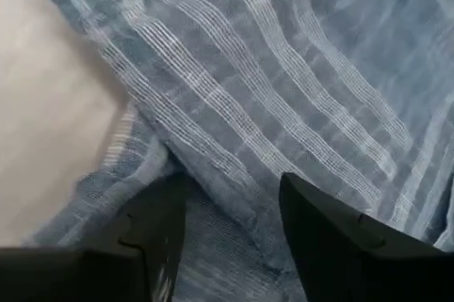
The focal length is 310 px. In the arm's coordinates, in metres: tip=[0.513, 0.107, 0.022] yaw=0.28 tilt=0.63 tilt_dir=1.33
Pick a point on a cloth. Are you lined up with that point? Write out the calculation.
Cloth: at (308, 70)
Spot straight below the gripper: (231, 187)
Offset right in the image ≈ 0.029 m
Offset up in the image ≈ 0.045 m
Image right, in the arm's axes = (cos(yaw), sin(yaw)) = (cos(0.28), sin(0.28)) = (0.961, 0.276)
Image up, in the arm's axes = (-sin(yaw), cos(yaw)) = (-0.276, 0.961)
Move = offset right × image right + offset up × image up = 0.029 × (0.961, 0.276) + 0.045 × (-0.276, 0.961) = (0.015, 0.051) m
Goal = tip + move = (0.513, 0.107) + (0.015, 0.051) = (0.528, 0.158) m
Length of the move = √(0.015² + 0.051²) = 0.053 m
Lined up (within 0.02 m)? 0.053 ≥ 0.02, so no
